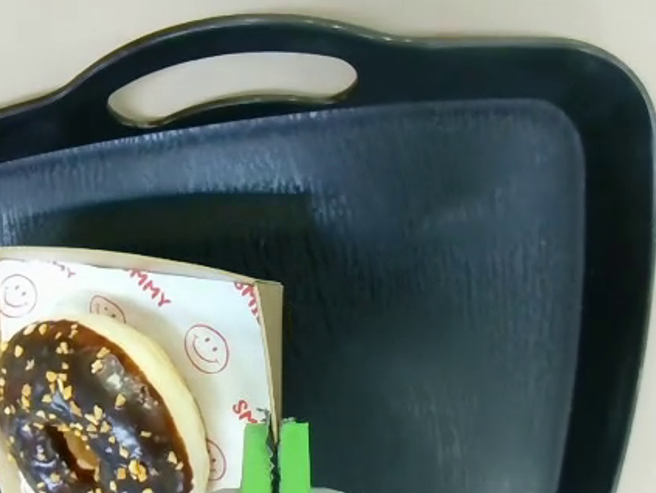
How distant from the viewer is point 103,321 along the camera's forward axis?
16.3 cm

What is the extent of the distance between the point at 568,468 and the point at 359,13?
209 mm

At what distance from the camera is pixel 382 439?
22.7cm

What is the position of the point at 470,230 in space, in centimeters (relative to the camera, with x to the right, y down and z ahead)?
(5.3, -0.7, 20.3)

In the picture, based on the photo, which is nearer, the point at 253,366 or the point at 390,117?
the point at 253,366

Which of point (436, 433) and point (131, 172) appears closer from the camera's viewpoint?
point (131, 172)

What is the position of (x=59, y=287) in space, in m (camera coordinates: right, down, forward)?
(-0.087, 0.012, 0.169)

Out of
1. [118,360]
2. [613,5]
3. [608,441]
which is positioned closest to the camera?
[118,360]

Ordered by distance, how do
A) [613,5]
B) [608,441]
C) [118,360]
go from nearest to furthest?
[118,360], [613,5], [608,441]

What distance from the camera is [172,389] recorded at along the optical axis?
159 mm

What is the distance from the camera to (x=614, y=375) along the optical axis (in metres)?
0.200

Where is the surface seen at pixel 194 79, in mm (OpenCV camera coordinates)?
(-45, -59, 188)

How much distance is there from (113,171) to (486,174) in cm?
13.7

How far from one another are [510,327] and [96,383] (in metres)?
0.153

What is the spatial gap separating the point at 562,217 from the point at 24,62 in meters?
0.217

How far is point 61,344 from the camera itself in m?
0.159

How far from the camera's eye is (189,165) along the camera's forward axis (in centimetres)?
20.0

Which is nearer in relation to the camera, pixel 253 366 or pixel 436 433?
pixel 253 366

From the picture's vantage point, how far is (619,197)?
0.186 metres

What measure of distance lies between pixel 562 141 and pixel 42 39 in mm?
201

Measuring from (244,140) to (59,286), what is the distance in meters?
0.082

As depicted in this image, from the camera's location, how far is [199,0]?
189 mm

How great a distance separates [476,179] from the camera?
0.199m
